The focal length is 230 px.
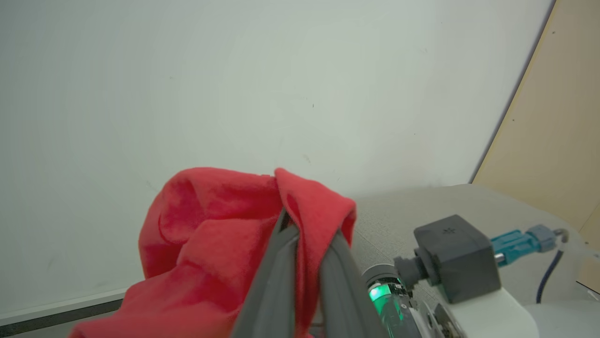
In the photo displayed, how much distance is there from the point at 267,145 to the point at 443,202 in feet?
2.03

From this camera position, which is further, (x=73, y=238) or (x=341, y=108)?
(x=341, y=108)

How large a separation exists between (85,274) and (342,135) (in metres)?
0.77

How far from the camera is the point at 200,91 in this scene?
1.600ft

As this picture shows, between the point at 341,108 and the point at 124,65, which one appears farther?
the point at 341,108

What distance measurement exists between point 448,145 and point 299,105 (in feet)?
3.03

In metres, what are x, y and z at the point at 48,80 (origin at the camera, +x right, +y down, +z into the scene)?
(-0.408, -0.138, 0.356)

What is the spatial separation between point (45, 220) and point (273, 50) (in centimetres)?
58.4

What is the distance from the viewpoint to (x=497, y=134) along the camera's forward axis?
1260 millimetres

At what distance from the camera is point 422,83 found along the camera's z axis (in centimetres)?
85.4

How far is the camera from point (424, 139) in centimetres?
101.1

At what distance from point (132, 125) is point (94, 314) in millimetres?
489

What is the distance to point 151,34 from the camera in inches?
15.99

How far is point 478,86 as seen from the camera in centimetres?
108.6

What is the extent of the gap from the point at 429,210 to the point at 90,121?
2.834 feet

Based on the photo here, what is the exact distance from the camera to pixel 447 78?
3.037 ft

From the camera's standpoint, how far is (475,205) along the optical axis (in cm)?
77.0

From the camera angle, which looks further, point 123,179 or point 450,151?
point 450,151

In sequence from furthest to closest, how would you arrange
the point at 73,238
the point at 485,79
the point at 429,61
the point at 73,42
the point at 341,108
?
1. the point at 485,79
2. the point at 429,61
3. the point at 341,108
4. the point at 73,238
5. the point at 73,42

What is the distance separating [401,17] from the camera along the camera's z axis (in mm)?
680

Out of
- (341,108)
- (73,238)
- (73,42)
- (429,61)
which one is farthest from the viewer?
(429,61)

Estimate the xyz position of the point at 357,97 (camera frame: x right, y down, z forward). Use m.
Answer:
(0.194, -0.207, 0.724)

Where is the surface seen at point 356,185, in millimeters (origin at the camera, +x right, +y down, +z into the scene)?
(231, 87, 896)
